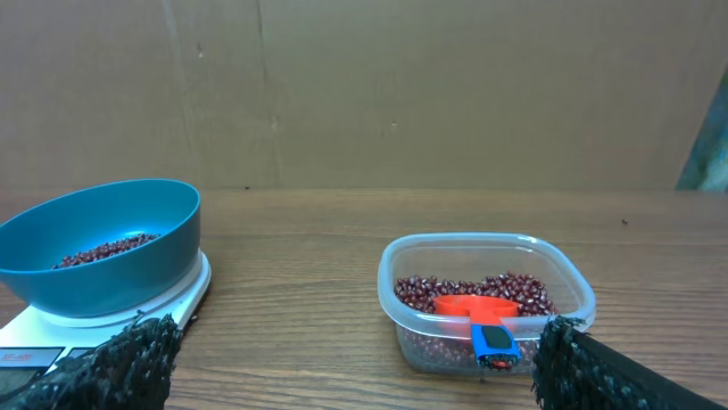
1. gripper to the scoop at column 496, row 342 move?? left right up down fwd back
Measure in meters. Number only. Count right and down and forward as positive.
(0.072, 0.078, 0.077)
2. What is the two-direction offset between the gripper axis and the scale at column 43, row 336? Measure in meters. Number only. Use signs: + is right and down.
(-0.273, 0.163)
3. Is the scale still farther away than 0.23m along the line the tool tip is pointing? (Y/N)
N
